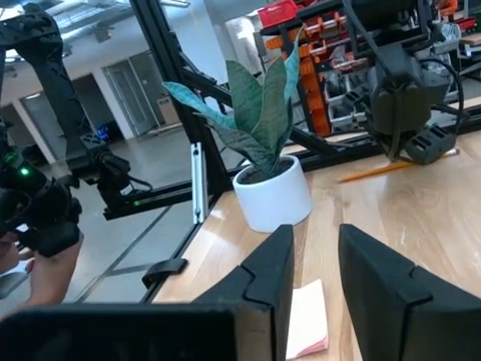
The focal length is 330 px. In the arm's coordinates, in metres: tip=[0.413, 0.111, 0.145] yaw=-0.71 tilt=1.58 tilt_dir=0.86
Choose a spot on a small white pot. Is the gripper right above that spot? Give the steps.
Small white pot: pixel (273, 196)
Going straight down, the gripper lands: below the picture
Gap right in the picture ≈ -0.057 m
Gap up in the picture ≈ 0.289 m
Picture right, in the arm's axes = (cos(yaw), sin(yaw)) = (cos(-0.71), sin(-0.71)) = (0.758, -0.652)
Picture up, in the arm's axes = (-sin(yaw), cos(yaw)) = (0.652, 0.758)
Move = gap right · picture right + gap up · picture up = -0.057 · (0.758, -0.652) + 0.289 · (0.652, 0.758) = (0.145, 0.256) m
Target = tip + move = (0.413, 0.111) + (0.145, 0.256) = (0.558, 0.367) m
Distance to move = √(0.145² + 0.256²) = 0.294 m
Lined up (within 0.02 m)? 0.294 ≥ 0.02, so no
